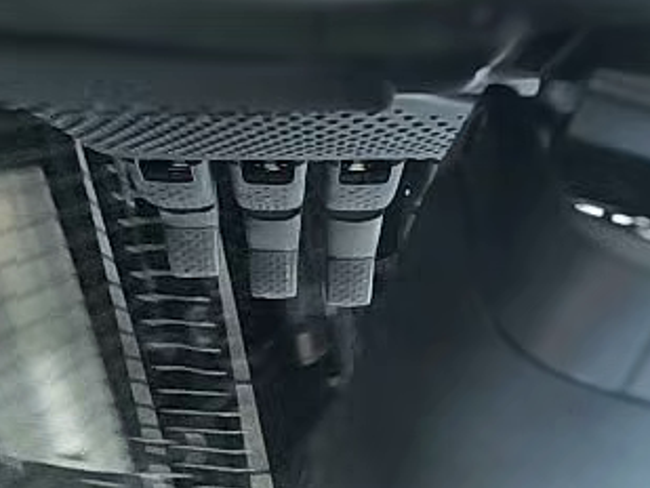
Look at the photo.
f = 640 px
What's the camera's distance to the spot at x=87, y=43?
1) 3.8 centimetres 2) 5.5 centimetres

2

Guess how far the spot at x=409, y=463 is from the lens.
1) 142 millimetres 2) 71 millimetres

2

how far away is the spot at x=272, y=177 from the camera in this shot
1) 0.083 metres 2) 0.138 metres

2

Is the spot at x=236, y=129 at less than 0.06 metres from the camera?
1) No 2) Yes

1

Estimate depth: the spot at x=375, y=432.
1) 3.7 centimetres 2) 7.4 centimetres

2

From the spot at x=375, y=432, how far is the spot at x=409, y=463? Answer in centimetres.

0.5 centimetres

